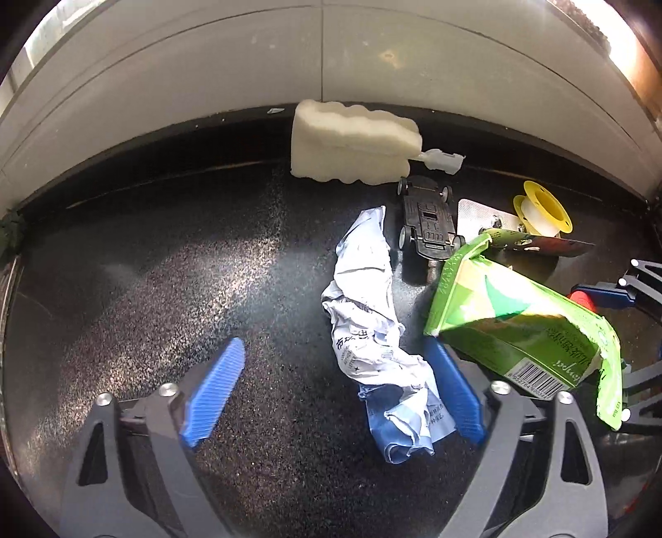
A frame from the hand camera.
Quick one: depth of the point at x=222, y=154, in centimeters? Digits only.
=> 16.5
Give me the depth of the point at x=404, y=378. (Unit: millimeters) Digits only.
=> 84
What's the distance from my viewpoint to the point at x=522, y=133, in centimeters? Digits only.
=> 15.7
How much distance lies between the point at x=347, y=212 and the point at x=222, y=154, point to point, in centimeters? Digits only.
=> 10.6
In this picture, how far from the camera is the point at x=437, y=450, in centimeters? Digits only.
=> 9.4
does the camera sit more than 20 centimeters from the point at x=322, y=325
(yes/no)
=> No.
